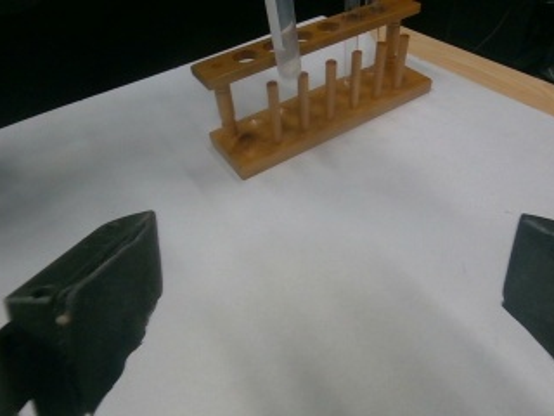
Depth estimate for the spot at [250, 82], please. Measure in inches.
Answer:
18.0 in
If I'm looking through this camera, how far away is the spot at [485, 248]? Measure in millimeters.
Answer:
267 mm
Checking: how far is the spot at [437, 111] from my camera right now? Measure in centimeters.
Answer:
38.5 cm
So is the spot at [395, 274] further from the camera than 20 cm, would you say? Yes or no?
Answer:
yes
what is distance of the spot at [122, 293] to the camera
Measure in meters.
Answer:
0.073 m
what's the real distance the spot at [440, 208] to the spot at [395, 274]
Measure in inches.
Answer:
3.0 in
